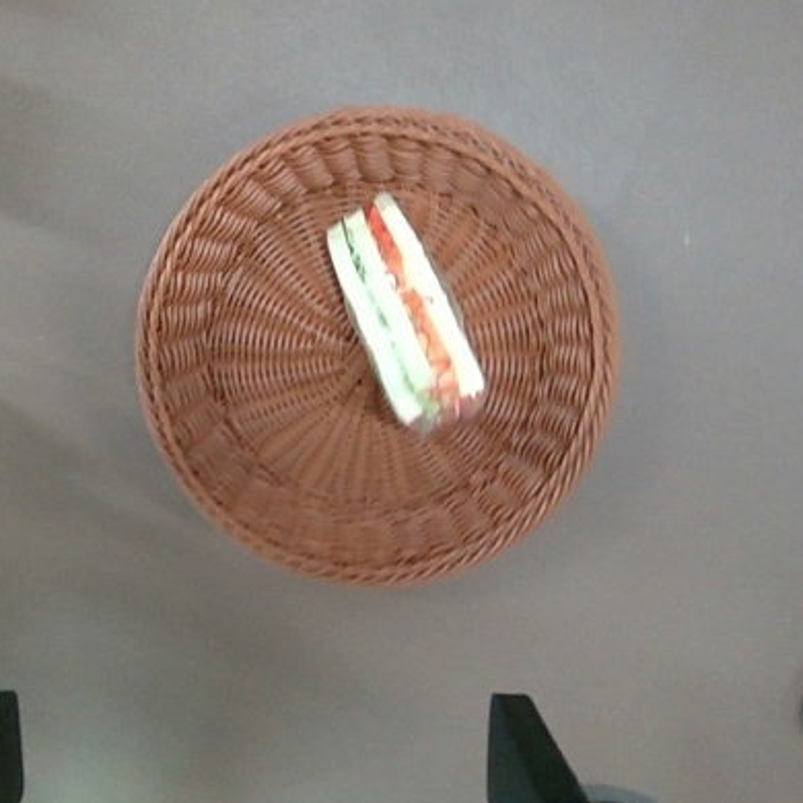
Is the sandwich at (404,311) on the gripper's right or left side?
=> right
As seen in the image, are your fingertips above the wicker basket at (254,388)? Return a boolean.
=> false
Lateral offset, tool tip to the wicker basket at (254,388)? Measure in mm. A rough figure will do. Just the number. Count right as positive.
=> -30
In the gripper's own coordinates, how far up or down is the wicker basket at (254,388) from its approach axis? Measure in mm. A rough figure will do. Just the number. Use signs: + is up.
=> 30
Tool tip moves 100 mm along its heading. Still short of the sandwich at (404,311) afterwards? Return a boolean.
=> true
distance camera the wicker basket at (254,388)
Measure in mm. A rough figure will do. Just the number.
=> 539
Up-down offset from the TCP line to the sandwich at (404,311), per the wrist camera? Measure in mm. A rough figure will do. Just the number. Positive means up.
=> 80
